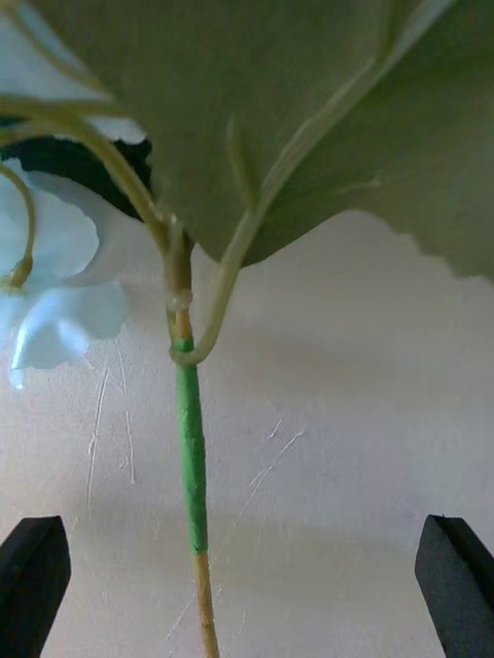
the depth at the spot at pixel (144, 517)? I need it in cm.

11.3 centimeters

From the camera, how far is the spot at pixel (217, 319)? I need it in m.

0.103 meters

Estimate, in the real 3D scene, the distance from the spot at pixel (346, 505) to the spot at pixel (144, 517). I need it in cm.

5.7 centimeters

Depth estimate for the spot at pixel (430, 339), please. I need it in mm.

105 millimeters

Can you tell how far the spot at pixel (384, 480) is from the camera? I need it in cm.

11.2 centimeters

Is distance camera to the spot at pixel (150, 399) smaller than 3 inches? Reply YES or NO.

NO

